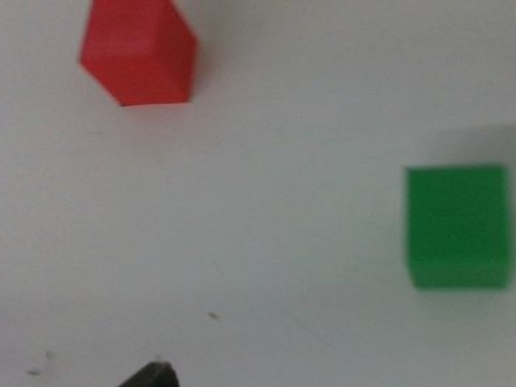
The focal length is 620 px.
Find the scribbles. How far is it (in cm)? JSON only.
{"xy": [8, 363], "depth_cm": 37.5}
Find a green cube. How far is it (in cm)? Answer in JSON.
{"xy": [457, 224], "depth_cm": 29.6}
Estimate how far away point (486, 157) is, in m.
0.357
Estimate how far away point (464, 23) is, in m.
0.389
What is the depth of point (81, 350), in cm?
36.9
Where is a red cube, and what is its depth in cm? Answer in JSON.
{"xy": [140, 51], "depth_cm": 36.6}
